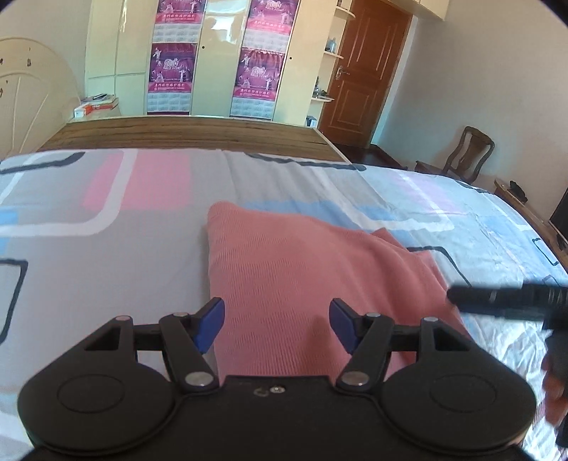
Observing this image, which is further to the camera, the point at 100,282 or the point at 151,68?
the point at 151,68

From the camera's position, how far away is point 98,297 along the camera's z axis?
0.189m

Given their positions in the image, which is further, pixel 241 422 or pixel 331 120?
pixel 331 120

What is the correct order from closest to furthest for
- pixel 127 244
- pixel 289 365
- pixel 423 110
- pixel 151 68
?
pixel 289 365 < pixel 127 244 < pixel 151 68 < pixel 423 110

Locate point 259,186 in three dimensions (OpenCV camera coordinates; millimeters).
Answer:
(-27, -78, 373)

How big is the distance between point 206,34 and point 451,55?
2457 millimetres

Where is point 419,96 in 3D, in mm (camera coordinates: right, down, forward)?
(1656, -1676, 2419)

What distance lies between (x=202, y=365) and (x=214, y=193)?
300 mm

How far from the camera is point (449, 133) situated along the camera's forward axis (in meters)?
2.121

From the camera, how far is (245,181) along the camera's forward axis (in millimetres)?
376

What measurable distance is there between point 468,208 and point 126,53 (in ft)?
7.974

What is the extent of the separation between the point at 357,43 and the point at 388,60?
50.8cm

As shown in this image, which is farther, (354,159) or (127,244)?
(354,159)

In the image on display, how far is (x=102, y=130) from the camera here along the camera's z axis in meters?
1.291

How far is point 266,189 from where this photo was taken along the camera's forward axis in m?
0.372

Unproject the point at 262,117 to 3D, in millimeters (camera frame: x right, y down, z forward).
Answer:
(-138, -1134, 2246)

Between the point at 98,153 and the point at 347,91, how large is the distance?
3021 mm

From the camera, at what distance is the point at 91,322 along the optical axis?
0.559 feet

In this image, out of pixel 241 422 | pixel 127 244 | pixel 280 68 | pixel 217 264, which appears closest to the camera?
pixel 241 422

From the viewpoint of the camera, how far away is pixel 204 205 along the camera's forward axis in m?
0.317

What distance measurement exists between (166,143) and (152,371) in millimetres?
1448

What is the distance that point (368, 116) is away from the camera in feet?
9.753

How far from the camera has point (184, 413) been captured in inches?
1.84
